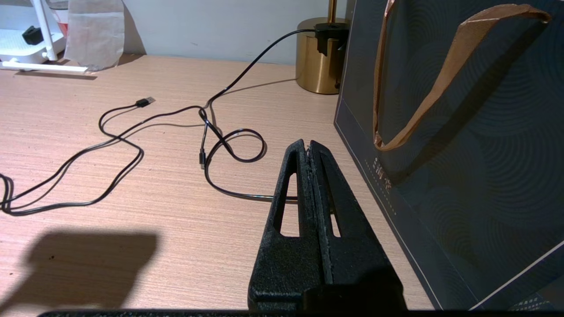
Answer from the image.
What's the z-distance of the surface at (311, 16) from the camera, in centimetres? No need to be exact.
About 57 centimetres.

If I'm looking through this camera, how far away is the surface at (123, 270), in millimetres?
About 292 millimetres.

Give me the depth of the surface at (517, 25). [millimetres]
About 158 millimetres.

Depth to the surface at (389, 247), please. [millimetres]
About 318 millimetres.

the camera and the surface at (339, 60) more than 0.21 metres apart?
Yes.

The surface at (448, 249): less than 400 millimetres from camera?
Yes.

